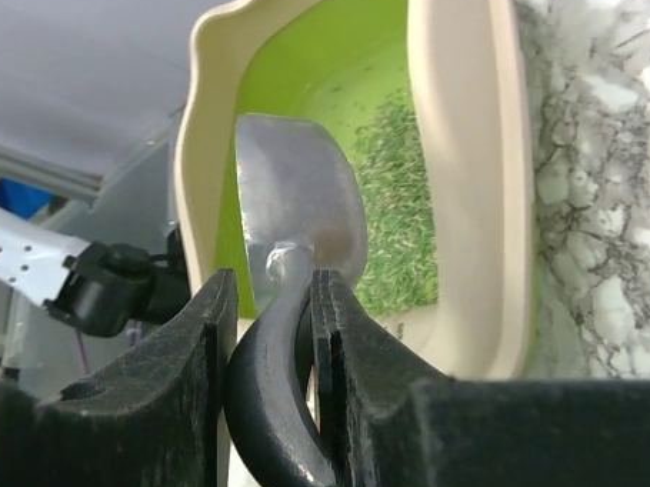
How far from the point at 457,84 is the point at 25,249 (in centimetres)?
41.4

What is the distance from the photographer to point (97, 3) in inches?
23.42

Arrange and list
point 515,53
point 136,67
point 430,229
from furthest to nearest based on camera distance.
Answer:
point 136,67 > point 430,229 > point 515,53

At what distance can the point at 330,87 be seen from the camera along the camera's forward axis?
559 millimetres

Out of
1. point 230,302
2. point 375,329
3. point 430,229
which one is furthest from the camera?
point 430,229

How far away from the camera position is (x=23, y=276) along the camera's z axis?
1.675ft

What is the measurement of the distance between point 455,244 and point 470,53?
114 mm

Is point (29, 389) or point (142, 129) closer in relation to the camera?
point (142, 129)

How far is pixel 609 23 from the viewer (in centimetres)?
39.1

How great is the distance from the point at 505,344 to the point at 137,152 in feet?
2.235

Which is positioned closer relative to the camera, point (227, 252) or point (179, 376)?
point (179, 376)

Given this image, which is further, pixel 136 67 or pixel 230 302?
pixel 136 67

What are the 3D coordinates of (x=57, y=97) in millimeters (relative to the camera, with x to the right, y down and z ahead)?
(-356, -194, 721)

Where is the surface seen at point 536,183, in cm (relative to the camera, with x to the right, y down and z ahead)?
(14.8, -4.2, 39.8)

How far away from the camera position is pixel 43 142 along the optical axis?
0.802m

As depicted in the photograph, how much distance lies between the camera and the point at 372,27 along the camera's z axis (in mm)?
499

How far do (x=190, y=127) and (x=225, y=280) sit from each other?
352 millimetres

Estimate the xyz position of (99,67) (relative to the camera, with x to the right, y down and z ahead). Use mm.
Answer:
(-284, -221, 682)

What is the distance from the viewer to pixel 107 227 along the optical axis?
83.6cm

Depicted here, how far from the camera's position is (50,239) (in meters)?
0.523

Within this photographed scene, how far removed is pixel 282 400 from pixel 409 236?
1.160 ft

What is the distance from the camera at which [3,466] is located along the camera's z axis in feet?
0.122

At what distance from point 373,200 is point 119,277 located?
0.818 ft
